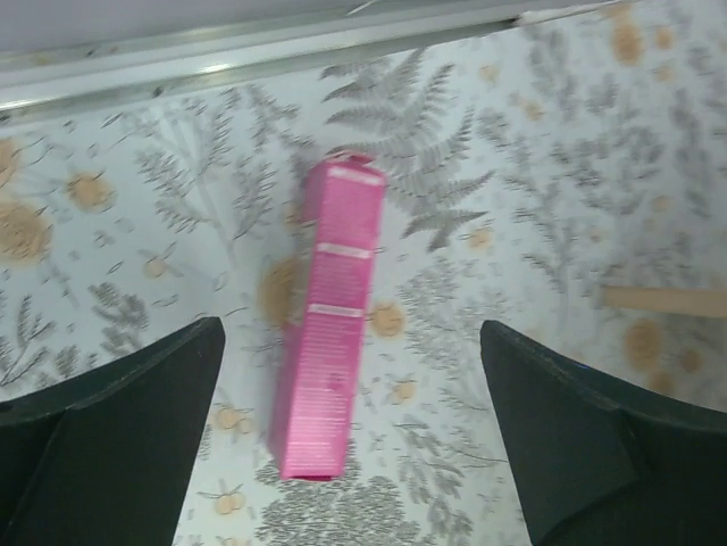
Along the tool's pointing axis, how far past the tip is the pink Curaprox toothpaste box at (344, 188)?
About 95 millimeters, forward only.
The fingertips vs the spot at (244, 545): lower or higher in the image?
The fingertips are higher in the image.
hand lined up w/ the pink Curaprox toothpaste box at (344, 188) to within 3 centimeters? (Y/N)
Y
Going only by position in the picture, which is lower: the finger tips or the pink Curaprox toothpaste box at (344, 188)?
In the picture, the finger tips appear lower than the pink Curaprox toothpaste box at (344, 188).
